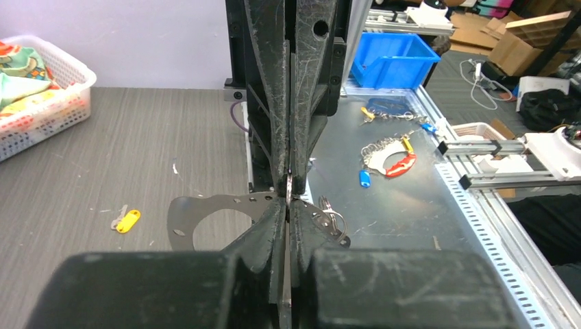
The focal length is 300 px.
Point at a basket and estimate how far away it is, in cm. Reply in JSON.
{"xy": [394, 61], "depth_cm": 85.9}
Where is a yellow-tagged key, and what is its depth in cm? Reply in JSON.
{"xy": [129, 219], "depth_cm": 53.2}
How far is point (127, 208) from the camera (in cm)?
55.1
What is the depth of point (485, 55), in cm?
325.1
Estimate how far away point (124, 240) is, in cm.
51.0
